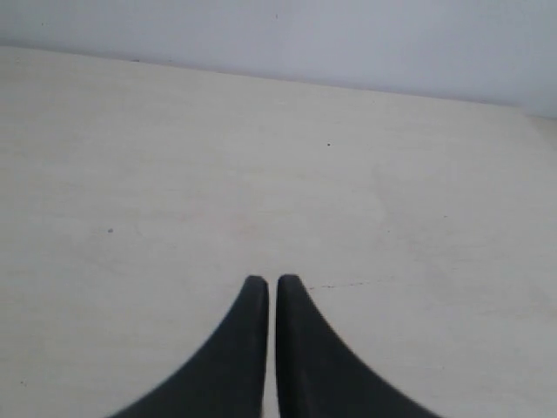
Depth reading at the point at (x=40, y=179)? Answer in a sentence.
From the lens, the point at (x=40, y=179) is about 40.8 centimetres away.
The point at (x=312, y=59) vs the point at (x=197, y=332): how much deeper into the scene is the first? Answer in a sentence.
The additional distance from the camera to the point at (x=312, y=59), beyond the point at (x=197, y=332), is 32.7 centimetres.
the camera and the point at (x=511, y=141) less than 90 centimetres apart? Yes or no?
Yes.
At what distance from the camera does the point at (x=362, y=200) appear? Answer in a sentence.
The depth of the point at (x=362, y=200) is 43.2 centimetres.
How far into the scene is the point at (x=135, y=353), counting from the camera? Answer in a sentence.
The point at (x=135, y=353) is at a depth of 27.9 centimetres.
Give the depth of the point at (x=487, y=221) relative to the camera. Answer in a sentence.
Measured from the camera, the point at (x=487, y=221) is 42.8 centimetres away.
